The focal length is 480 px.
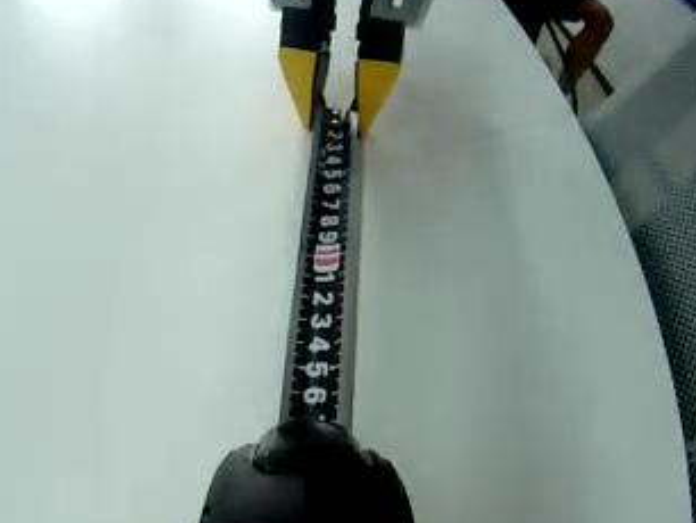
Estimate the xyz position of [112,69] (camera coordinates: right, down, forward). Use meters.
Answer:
(-0.163, -0.142, 0.295)

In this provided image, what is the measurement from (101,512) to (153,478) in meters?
0.02

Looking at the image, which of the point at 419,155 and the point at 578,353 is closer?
the point at 578,353

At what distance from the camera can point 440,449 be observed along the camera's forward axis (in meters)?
0.17

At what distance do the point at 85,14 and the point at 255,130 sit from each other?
26.7cm

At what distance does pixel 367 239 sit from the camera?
221 millimetres

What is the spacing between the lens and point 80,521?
0.423ft

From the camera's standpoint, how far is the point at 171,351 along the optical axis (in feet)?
0.57

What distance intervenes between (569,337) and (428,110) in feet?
0.55

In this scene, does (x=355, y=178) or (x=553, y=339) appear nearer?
(x=553, y=339)

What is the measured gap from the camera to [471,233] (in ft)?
0.77

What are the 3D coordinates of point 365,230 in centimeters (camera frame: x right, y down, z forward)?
(0.8, -1.4, 22.4)

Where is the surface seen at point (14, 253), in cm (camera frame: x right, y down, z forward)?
(-15.9, -0.9, 19.2)

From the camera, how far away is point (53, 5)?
1.238 feet

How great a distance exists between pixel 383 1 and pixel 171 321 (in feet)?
0.59

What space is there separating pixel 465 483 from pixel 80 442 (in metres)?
0.14

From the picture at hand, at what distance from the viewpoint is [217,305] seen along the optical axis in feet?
0.62

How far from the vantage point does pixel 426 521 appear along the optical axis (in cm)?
14.8

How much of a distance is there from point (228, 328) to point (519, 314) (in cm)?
12.7

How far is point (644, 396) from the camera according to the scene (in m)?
0.19

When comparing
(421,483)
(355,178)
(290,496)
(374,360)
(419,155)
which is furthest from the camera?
(419,155)

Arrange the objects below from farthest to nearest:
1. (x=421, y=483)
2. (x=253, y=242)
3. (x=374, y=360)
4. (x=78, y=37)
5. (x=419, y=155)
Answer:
(x=78, y=37) > (x=419, y=155) > (x=253, y=242) > (x=374, y=360) > (x=421, y=483)

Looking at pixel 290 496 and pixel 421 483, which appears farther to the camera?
pixel 421 483
